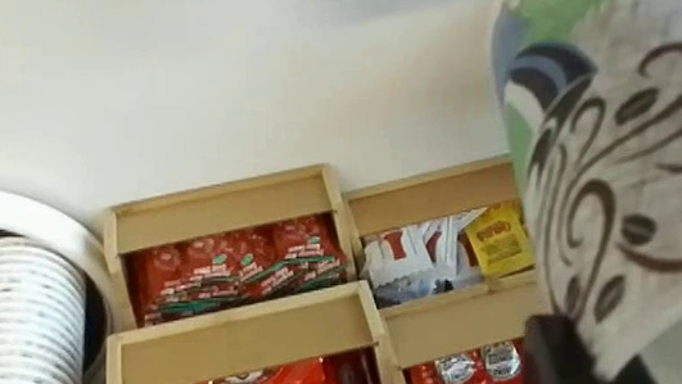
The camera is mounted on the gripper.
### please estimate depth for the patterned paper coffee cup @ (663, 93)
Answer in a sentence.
Looking through the camera, the patterned paper coffee cup @ (663, 93) is about 15.3 centimetres away.

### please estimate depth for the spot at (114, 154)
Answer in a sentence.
Looking through the camera, the spot at (114, 154) is about 66.3 centimetres away.

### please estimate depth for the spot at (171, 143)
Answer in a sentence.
Looking through the camera, the spot at (171, 143) is about 66.6 centimetres away.

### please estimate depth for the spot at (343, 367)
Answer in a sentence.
Looking through the camera, the spot at (343, 367) is about 57.6 centimetres away.

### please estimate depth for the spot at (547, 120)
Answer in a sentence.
Looking through the camera, the spot at (547, 120) is about 17.1 centimetres away.

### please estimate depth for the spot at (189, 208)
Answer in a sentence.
Looking through the camera, the spot at (189, 208) is about 68.0 centimetres away.

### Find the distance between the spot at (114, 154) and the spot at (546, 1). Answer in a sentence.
The actual distance between the spot at (114, 154) and the spot at (546, 1) is close to 51.3 centimetres.

